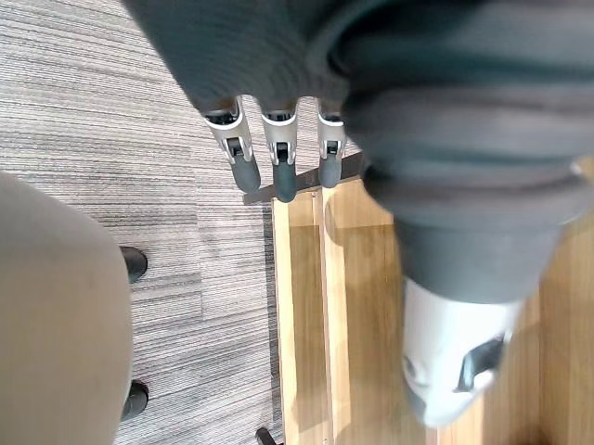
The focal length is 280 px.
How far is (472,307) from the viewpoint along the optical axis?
0.201ft

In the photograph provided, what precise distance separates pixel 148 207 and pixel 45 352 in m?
0.450

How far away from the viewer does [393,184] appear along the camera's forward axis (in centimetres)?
6.0

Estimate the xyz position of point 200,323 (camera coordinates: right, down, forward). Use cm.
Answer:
(-21.1, 18.8, 56.3)

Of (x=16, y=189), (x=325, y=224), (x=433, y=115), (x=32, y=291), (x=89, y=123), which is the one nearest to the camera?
(x=433, y=115)

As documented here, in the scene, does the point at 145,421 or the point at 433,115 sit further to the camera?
the point at 145,421

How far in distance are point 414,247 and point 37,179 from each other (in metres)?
0.586

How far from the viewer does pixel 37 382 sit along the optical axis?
106mm

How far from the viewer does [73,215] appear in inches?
6.60

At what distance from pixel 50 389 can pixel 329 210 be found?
1.053 ft

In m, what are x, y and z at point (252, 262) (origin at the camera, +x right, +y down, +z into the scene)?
(-0.115, 0.073, 0.619)

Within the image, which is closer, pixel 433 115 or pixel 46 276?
pixel 433 115

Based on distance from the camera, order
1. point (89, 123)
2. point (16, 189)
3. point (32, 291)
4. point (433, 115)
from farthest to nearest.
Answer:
point (89, 123)
point (16, 189)
point (32, 291)
point (433, 115)

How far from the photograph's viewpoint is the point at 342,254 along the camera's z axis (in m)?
0.395

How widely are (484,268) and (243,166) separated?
12.9 centimetres

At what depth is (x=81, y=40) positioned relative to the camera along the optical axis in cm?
46.2

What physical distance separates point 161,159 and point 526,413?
0.658 meters

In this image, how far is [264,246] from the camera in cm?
63.3

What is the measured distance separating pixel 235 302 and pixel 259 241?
141 millimetres

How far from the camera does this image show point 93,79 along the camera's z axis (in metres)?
0.472

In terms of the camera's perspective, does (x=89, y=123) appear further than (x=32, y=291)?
Yes

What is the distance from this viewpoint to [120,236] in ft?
1.615

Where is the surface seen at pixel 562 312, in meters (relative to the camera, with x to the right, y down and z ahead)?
(0.320, 0.104, 0.347)
